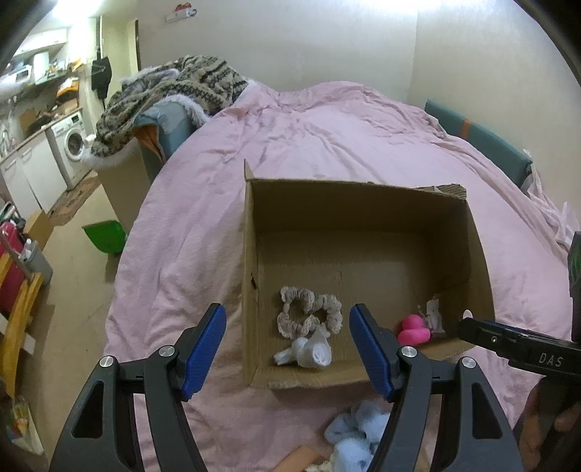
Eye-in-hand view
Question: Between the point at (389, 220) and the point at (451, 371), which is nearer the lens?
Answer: The point at (451, 371) is closer.

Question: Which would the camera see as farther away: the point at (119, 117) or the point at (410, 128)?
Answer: The more distant is the point at (410, 128).

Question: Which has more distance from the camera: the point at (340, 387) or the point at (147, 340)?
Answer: I think the point at (147, 340).

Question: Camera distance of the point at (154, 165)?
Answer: Its depth is about 43cm.

